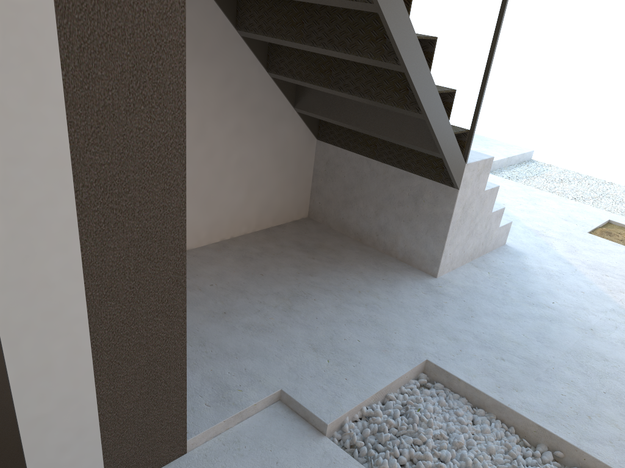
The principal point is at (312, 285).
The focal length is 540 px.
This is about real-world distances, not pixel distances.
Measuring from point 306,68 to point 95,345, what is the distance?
207 centimetres

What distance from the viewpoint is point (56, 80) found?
1149mm

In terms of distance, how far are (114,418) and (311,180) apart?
258 centimetres

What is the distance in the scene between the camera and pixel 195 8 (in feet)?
8.90

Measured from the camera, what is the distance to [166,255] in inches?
61.1

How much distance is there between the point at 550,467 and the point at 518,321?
1043 mm

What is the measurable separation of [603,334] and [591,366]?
39 cm

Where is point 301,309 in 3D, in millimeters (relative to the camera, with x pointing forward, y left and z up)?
(2859, 57, -133)

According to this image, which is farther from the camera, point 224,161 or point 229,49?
point 224,161

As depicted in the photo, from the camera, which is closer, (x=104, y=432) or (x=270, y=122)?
(x=104, y=432)

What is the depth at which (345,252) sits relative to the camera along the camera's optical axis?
3.55 m

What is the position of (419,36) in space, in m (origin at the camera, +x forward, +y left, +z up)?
(2.29, -0.45, 1.06)

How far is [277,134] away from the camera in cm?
346

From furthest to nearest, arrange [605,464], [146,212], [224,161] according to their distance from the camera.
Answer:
[224,161] → [605,464] → [146,212]

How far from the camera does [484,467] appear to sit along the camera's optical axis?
209 centimetres

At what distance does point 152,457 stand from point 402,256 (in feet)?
7.03

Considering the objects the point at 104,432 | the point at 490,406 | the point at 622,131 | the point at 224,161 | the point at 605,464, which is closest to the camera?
the point at 104,432

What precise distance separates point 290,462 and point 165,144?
1.24m

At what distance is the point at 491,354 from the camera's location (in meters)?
2.69

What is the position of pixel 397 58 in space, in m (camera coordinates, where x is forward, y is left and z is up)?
(2.28, -0.36, 0.96)

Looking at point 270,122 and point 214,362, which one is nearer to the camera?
point 214,362

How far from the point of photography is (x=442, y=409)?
240 cm

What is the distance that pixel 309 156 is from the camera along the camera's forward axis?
12.3ft
